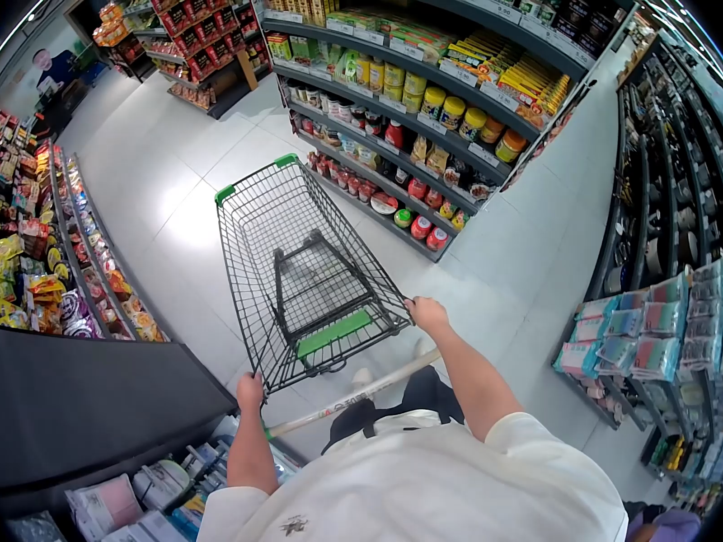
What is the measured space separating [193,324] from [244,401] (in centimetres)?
119.0

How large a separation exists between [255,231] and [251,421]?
0.915 metres

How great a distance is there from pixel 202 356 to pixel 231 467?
1344 millimetres

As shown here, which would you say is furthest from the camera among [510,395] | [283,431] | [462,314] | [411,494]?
[462,314]

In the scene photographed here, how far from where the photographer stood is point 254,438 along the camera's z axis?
17.51 inches

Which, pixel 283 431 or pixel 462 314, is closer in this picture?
pixel 283 431

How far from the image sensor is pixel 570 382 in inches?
52.41

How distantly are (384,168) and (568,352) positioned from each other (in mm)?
1437

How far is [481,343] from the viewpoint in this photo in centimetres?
157.2

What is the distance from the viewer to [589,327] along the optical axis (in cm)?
118.4

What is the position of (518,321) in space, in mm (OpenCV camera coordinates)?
(1020, 323, 1585)

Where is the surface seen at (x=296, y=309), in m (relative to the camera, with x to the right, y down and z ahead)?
(-0.276, 0.165, 1.170)

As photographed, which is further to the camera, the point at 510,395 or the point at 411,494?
the point at 510,395

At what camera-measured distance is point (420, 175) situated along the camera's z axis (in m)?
1.055

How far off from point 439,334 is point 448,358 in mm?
75

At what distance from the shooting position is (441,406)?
0.625 m

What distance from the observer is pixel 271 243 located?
120.5 cm

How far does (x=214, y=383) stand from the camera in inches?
52.54

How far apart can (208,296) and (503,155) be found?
165.9cm

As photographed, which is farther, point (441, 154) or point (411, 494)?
point (441, 154)

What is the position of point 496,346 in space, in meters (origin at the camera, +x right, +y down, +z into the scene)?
(0.848, 0.468, 1.566)

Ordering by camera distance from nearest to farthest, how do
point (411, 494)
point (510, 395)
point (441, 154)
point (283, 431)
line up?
point (411, 494) < point (510, 395) < point (283, 431) < point (441, 154)

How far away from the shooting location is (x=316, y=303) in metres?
1.174
